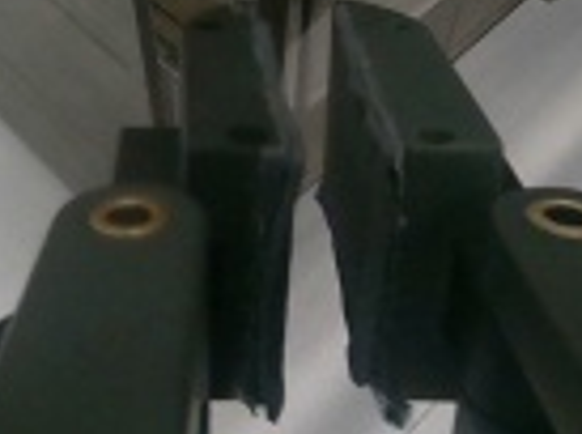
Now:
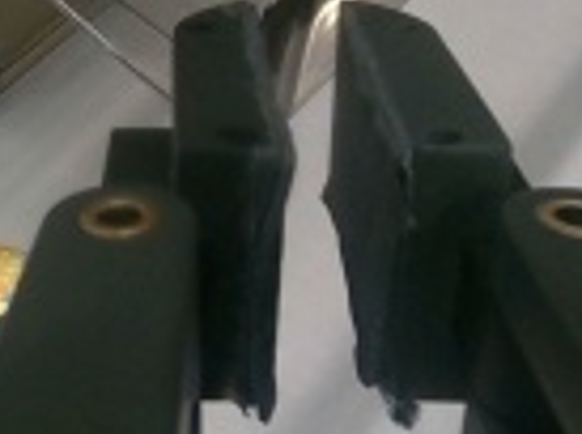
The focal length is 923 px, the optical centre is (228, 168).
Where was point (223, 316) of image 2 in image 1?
on the gripper
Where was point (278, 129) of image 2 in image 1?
on the gripper
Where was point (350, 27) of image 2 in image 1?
on the gripper
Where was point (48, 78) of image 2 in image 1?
hidden
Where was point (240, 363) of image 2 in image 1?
on the gripper
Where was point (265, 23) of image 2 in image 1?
on the gripper
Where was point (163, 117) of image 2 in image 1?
hidden
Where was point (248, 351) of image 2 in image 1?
on the gripper
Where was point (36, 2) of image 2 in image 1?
hidden
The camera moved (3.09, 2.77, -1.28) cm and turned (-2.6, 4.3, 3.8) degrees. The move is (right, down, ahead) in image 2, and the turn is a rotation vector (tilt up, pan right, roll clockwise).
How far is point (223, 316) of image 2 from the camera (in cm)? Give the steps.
Same point in image 1: it moves with the camera, so can't triangulate
Estimated depth ≈ 8.7 cm
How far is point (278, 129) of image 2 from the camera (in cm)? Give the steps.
Same point in image 1: it moves with the camera, so can't triangulate
Estimated depth ≈ 8.6 cm
